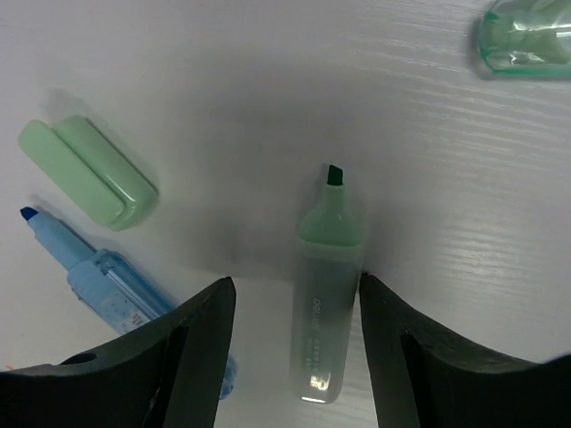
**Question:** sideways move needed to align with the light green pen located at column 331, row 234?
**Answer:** right by 0.5 in

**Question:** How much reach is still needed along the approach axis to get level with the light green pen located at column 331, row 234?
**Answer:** 0.3 in

